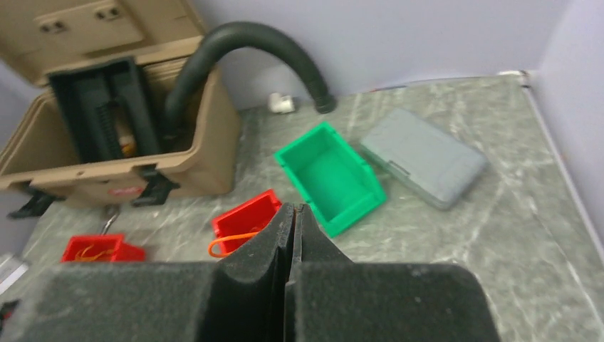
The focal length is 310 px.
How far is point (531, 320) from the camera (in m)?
0.428
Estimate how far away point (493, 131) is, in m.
0.588
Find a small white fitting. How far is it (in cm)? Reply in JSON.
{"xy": [282, 106], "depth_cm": 70.6}
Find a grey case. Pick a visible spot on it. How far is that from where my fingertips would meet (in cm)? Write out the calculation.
Where the fingertips would meet: at (295, 208), depth ≈ 14.9 cm
Grey case: at (429, 159), depth ≈ 53.5 cm
Ahead = object depth − fingertip depth = 53.5 − 14.9 = 38.6 cm
Right of the fingertips ≈ 21.7 cm
Down from the fingertips ≈ -3.5 cm
Total distance = √(ahead² + right² + down²) = √(38.6² + 21.7² + (-3.5)²) = 44.4 cm
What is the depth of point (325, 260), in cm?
8.0
